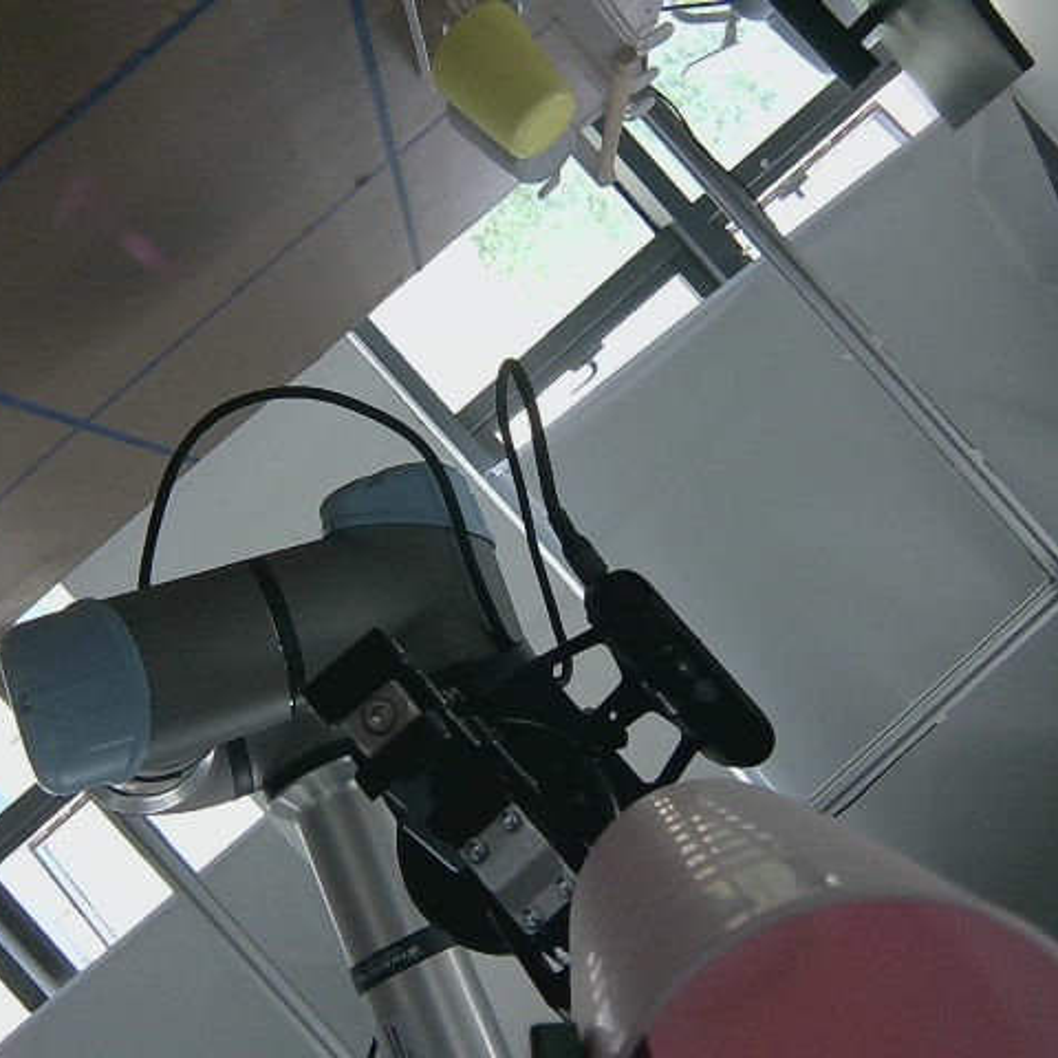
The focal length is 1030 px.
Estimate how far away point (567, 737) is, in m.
0.382
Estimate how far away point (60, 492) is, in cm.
109.6
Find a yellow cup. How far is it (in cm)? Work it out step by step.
Location: (492, 67)
Opposite edges: (470, 119), (542, 47)
Size in the image = √((542 − 470)² + (119 − 47)²) = 102 px
Real size ≈ 6.7 cm
Depth = focal length × real size / size in the image = 1030 × 6.7 / 102 = 67.7 cm
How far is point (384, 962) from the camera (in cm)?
80.7
